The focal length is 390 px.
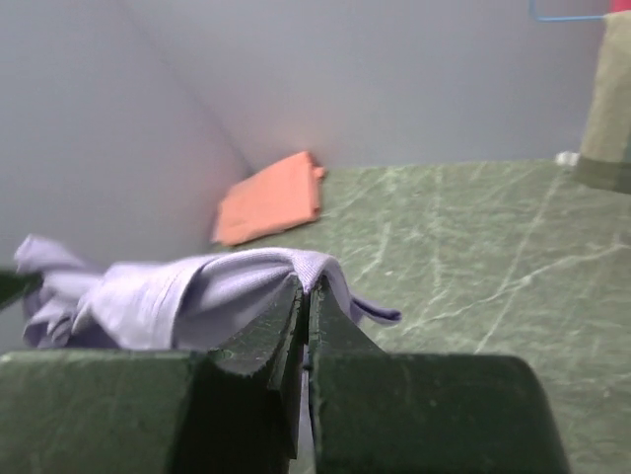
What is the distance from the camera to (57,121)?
75.3cm

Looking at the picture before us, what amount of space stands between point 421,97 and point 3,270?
69.5 centimetres

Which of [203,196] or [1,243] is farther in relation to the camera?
[203,196]

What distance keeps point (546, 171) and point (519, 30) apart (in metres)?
0.260

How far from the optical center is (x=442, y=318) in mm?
632

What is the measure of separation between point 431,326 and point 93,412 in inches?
25.46

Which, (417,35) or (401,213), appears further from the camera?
(401,213)

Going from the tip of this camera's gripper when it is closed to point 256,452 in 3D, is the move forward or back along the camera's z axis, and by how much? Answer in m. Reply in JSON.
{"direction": "back", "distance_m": 0.091}

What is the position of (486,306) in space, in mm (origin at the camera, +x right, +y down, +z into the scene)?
(259, 113, 611)

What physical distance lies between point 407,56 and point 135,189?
0.655m

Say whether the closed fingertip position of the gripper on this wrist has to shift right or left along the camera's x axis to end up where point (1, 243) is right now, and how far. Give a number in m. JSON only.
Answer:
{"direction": "left", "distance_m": 0.574}

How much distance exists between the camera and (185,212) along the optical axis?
3.287 feet

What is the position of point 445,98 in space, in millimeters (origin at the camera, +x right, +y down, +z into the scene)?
(230, -259, 729)

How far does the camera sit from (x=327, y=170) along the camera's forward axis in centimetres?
101.3

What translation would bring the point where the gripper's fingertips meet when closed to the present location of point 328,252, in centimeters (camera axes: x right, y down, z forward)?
(1.7, 1.8, 68.5)

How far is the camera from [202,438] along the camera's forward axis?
3.5cm

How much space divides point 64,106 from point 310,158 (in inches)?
21.43

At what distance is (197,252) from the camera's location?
1.038 metres

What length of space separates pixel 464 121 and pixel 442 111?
0.160ft

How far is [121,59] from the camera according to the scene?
848mm

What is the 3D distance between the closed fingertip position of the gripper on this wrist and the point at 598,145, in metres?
0.468

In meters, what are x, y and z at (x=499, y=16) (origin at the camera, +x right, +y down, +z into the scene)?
(0.266, -0.331, 0.579)

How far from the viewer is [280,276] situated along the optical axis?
182mm

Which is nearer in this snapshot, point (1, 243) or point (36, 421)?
point (36, 421)

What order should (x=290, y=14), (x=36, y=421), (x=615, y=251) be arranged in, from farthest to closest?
(x=290, y=14) > (x=615, y=251) > (x=36, y=421)

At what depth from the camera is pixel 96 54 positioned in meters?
0.803

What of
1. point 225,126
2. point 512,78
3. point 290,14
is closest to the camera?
point 512,78
